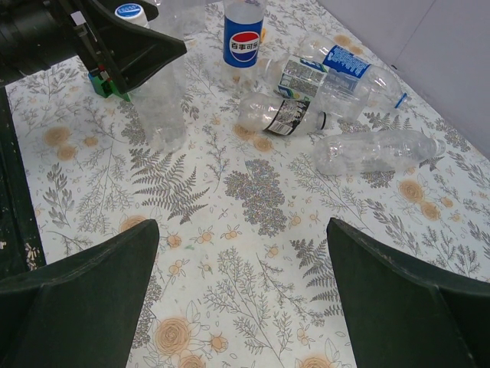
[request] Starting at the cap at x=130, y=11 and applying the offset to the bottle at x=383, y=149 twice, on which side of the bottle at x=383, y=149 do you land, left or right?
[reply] Right
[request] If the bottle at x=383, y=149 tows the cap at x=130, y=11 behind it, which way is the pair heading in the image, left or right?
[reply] Right
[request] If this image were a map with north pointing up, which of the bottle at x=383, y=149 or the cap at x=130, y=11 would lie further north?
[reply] The cap
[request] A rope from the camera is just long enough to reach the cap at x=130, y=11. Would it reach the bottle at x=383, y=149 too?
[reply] No
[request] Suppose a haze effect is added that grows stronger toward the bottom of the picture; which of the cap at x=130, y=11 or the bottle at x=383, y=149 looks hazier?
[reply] The bottle
